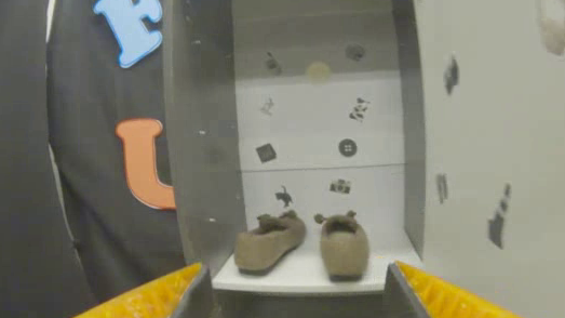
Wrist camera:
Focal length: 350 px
closer: pixel <144, 173> or the shoe cabinet seen at <201, 96>: the shoe cabinet seen at <201, 96>
pixel <360, 268> depth value: 21.5 inches
farther from lens, pixel <204, 135> or pixel <352, 194>: pixel <352, 194>
Euclidean distance pixel <204, 135> to pixel <283, 3>: 15.2 inches
